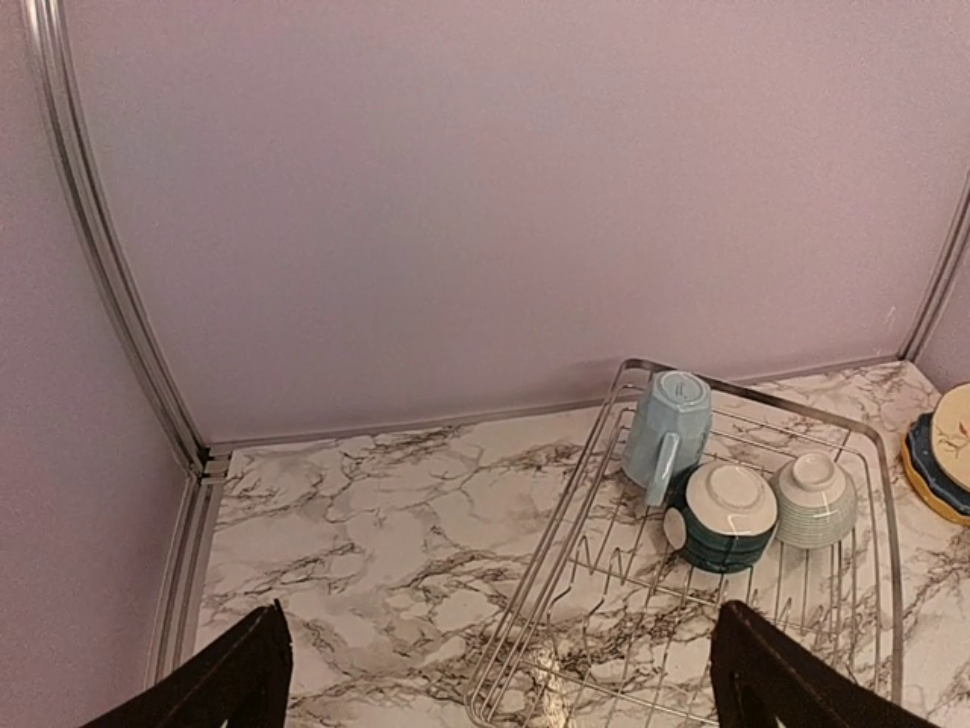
Operator: how long is the mug at <672, 420> actually, not in the image
[cm] Roughly is fine. Leave out the unit.
Robot: 13
